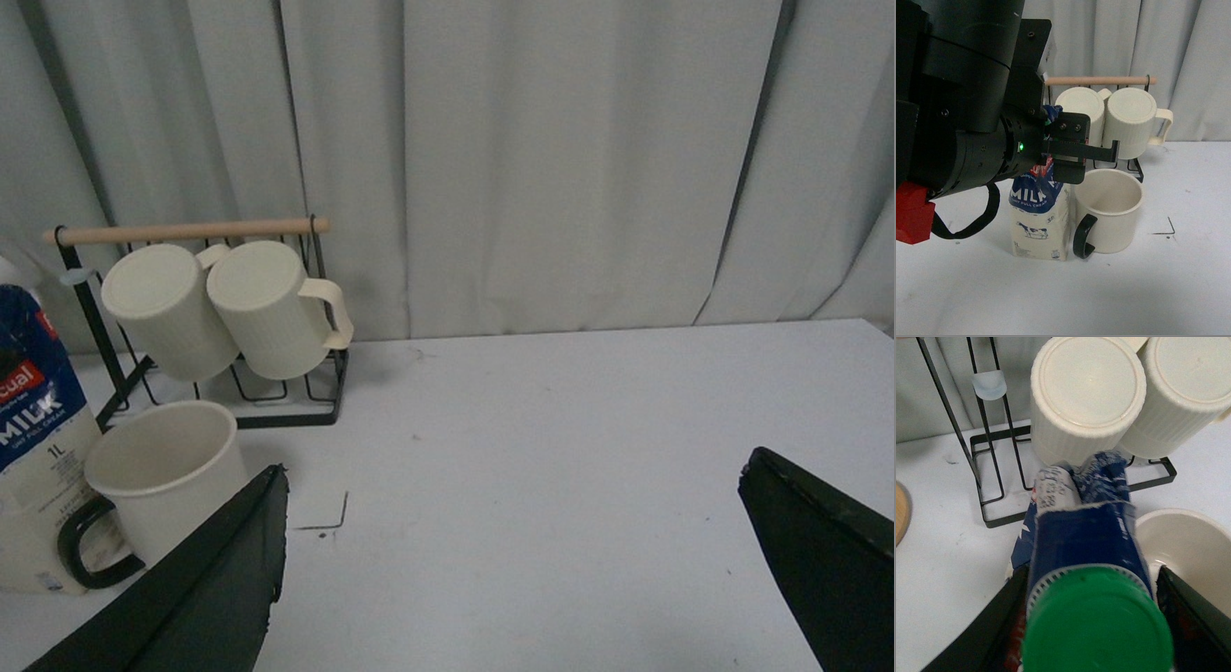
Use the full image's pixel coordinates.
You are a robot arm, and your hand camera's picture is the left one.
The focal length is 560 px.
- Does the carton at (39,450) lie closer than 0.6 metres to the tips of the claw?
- Yes.
